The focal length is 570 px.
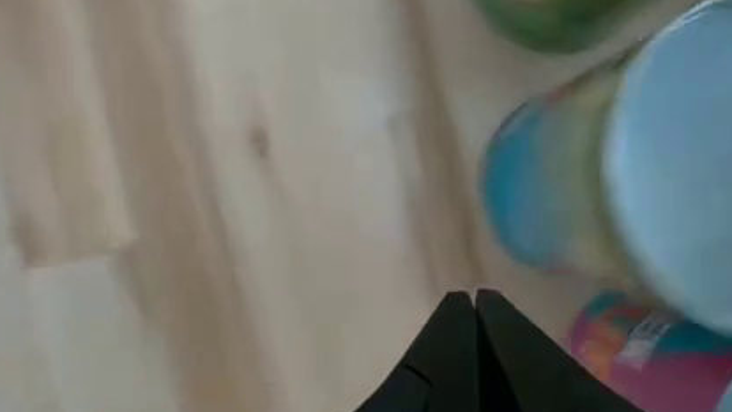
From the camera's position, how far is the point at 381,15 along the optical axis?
9.83 inches

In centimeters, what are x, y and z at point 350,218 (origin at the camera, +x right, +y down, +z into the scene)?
(-0.6, 0.5, 24.6)

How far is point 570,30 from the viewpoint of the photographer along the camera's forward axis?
0.628 feet

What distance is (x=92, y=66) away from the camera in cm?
24.2

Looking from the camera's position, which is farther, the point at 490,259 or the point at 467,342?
the point at 490,259

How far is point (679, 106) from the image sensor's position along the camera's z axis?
0.111 meters

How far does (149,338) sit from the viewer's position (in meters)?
0.239

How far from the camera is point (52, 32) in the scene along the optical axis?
24.2cm

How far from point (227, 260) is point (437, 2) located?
14.2 cm

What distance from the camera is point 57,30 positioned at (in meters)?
0.242

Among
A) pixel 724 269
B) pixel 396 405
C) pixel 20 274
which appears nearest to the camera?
pixel 396 405

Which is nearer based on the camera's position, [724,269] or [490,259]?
[724,269]

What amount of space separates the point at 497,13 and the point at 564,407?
171 millimetres

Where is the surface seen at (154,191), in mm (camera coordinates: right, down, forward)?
(-86, -6, 242)

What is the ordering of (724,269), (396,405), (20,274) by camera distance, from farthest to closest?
1. (20,274)
2. (724,269)
3. (396,405)

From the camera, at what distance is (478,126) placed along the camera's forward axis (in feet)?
0.793

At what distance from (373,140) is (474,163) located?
44 millimetres

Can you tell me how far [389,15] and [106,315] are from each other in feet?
0.563

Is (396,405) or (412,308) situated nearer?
(396,405)

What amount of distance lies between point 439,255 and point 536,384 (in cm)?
18.0

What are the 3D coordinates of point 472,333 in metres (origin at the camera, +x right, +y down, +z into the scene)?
(0.016, 0.019, 0.086)

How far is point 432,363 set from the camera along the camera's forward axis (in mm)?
75

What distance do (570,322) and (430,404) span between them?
16.4 cm
